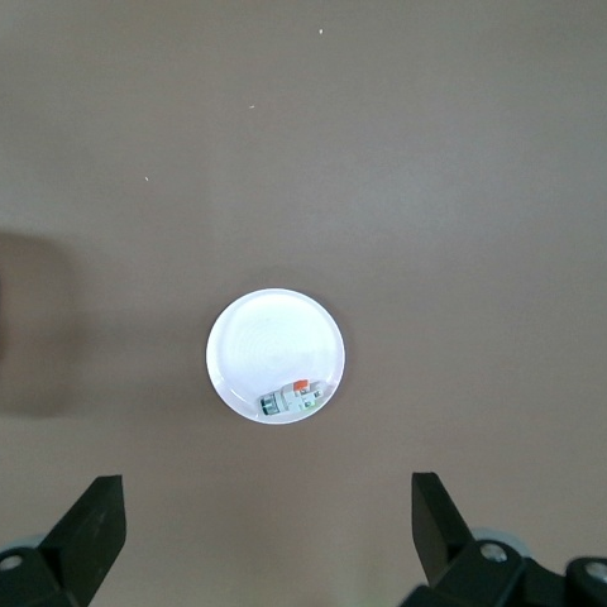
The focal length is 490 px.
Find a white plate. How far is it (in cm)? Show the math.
Position in the image: (276, 338)
Edges: (206, 356), (344, 356)
Span in the image = 344 - 206 = 138 px
True span: about 18.5 cm
Depth = focal length * true span / span in the image = 490 * 18.5 / 138 = 65.7 cm
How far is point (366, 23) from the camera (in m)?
0.622
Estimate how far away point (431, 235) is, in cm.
65.1
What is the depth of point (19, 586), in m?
0.096
